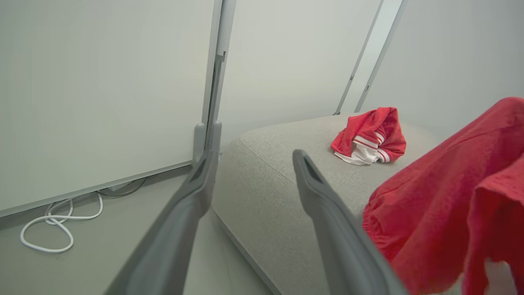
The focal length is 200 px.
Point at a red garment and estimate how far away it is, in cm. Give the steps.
Pixel: (370, 141)
Endpoints: (332, 149), (401, 130)
Size in pixels = sqrt((401 - 332)^2 + (149 - 130)^2) = 72 px
Actual size: about 15.4 cm
Distance = focal length * actual size / size in pixels = 200 * 15.4 / 72 = 42.8 cm
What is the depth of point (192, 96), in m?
0.671
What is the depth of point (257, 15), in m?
0.680
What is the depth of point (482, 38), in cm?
84.9
